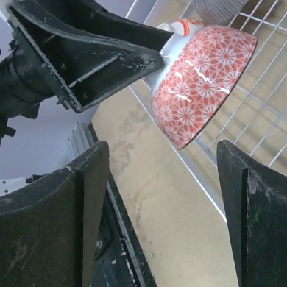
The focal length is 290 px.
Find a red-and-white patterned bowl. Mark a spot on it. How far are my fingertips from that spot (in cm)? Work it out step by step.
Where the fingertips would meet: pixel (162, 145), depth ≈ 15.0 cm
Red-and-white patterned bowl: pixel (203, 76), depth ≈ 19.8 cm
Ahead = object depth − fingertip depth = 19.8 − 15.0 = 4.8 cm
Right of the fingertips ≈ 2.8 cm
Down from the fingertips ≈ -4.1 cm
Total distance = √(ahead² + right² + down²) = √(4.8² + 2.8² + (-4.1)²) = 6.9 cm
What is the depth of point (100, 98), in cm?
23.8
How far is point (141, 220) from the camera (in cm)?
49.2
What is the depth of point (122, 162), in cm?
59.8
